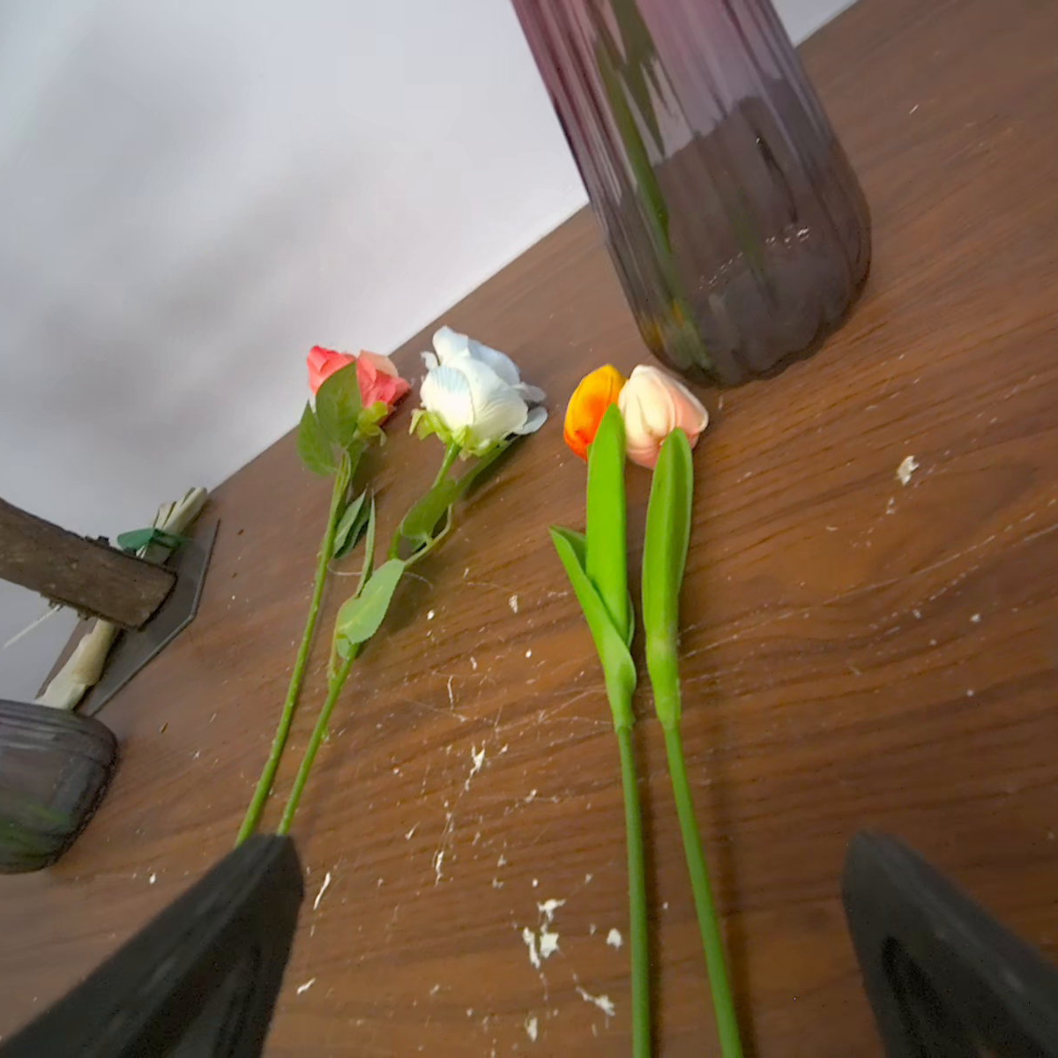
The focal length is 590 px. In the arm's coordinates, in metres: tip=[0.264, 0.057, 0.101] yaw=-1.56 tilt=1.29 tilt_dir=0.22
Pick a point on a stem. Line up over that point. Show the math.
Stem: at (344, 468)
Where the gripper would land: (783, 972)
Gap right in the image ≈ -0.235 m
Gap up in the image ≈ 0.308 m
Image right, in the arm's axes = (cos(yaw), sin(yaw)) = (cos(-1.56), sin(-1.56)) = (0.011, -1.000)
Image up, in the arm's axes = (-sin(yaw), cos(yaw)) = (1.000, 0.011)
Move = gap right × image right + gap up × image up = -0.235 × (0.011, -1.000) + 0.308 × (1.000, 0.011) = (0.305, 0.238) m
Goal = tip + move = (0.264, 0.057) + (0.305, 0.238) = (0.569, 0.295) m
Length of the move = √(0.305² + 0.238²) = 0.387 m
Lined up before the move (within 0.02 m)? 0.387 ≥ 0.02, so no
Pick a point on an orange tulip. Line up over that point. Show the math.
Orange tulip: at (579, 413)
Where the gripper would land: (783, 972)
Gap right in the image ≈ -0.029 m
Gap up in the image ≈ 0.204 m
Image right, in the arm's axes = (cos(yaw), sin(yaw)) = (cos(-1.56), sin(-1.56)) = (0.011, -1.000)
Image up, in the arm's axes = (-sin(yaw), cos(yaw)) = (1.000, 0.011)
Move = gap right × image right + gap up × image up = -0.029 × (0.011, -1.000) + 0.204 × (1.000, 0.011) = (0.204, 0.031) m
Goal = tip + move = (0.264, 0.057) + (0.204, 0.031) = (0.468, 0.088) m
Length of the move = √(0.204² + 0.031²) = 0.206 m
Lined up before the move (within 0.02 m)? 0.206 ≥ 0.02, so no
